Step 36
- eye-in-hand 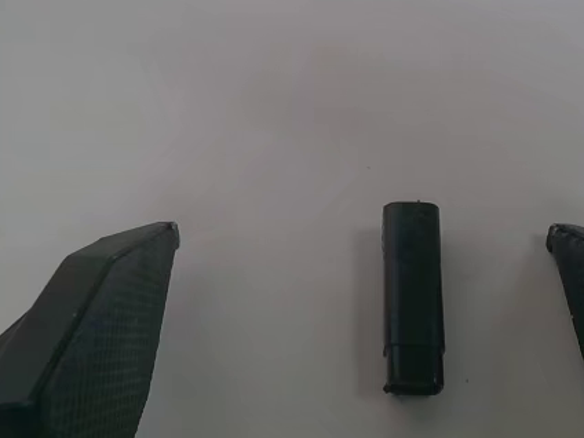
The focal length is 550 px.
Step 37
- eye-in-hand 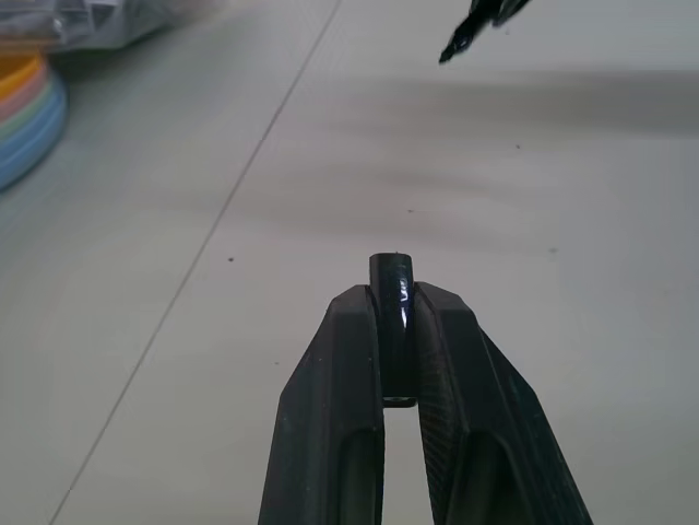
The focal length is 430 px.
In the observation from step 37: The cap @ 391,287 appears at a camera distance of 3.6 inches.
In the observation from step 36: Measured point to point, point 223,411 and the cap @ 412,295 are 1.5 inches apart.
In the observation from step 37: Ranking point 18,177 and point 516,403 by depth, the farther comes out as point 18,177.
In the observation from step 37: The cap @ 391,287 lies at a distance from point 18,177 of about 12.9 inches.
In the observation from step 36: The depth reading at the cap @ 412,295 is 3.7 inches.
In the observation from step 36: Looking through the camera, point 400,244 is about 3.8 inches away.
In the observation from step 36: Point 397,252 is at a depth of 3.8 inches.
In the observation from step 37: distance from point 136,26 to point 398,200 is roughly 10.6 inches
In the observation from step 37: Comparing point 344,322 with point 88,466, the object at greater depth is point 88,466.
